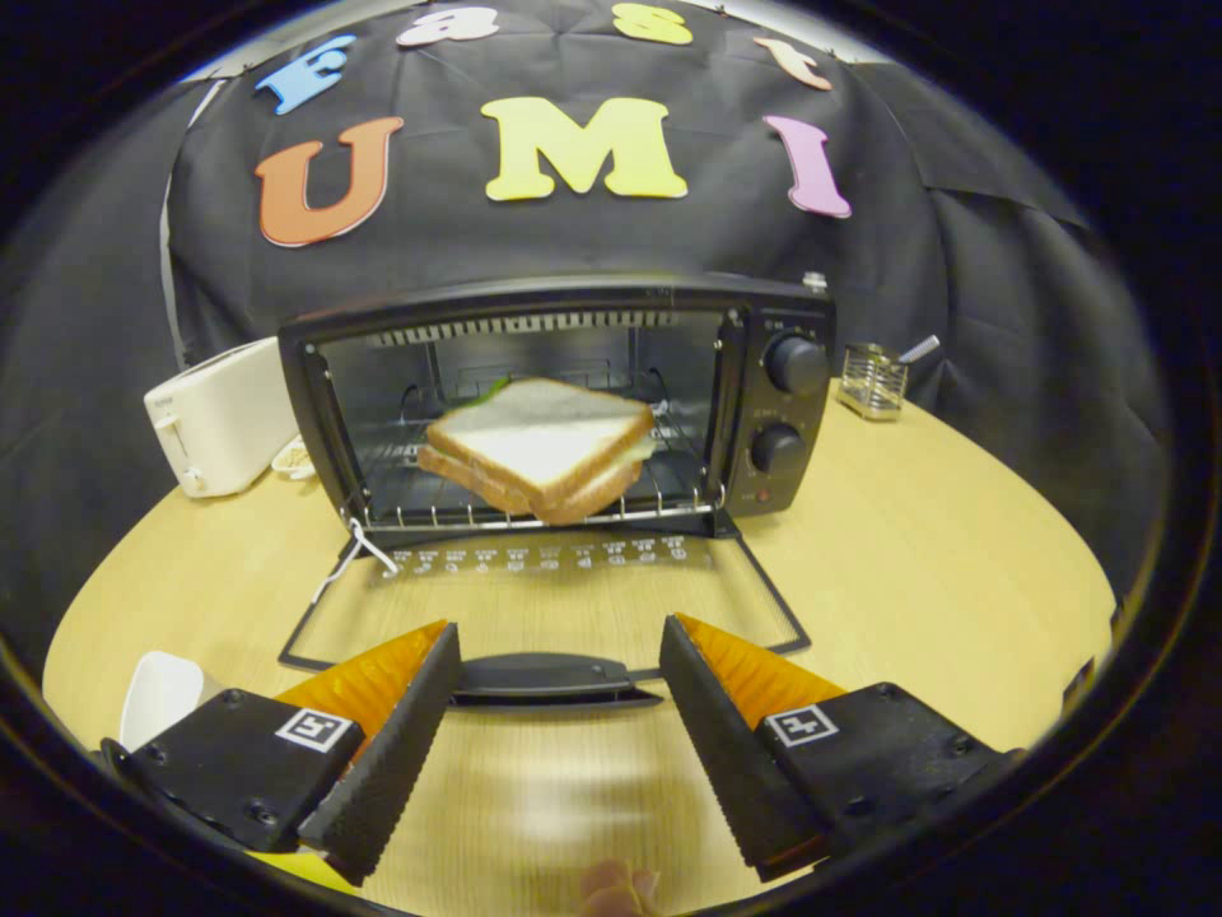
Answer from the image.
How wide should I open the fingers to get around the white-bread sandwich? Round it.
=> about 5 in
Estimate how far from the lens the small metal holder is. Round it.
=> about 17 in
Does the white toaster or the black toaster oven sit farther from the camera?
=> the white toaster
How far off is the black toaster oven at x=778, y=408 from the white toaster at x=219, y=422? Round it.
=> about 20 in
